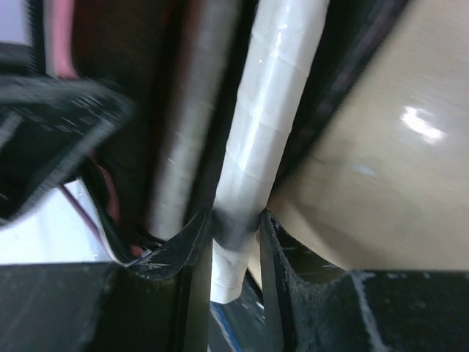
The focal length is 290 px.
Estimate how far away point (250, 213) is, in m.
0.133
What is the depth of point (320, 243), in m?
0.158
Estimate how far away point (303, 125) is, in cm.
15.2
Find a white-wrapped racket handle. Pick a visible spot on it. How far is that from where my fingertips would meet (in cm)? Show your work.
Where the fingertips would meet: pixel (237, 215), depth ≈ 14.9 cm
White-wrapped racket handle: pixel (275, 125), depth ≈ 11.4 cm
Forward = object depth − fingertip depth = 11.4 − 14.9 = -3.5 cm
Right of the fingertips ≈ 1.5 cm
Down from the fingertips ≈ -4.0 cm
Straight-line distance = √(forward² + right² + down²) = √((-3.5)² + 1.5² + (-4.0)²) = 5.5 cm
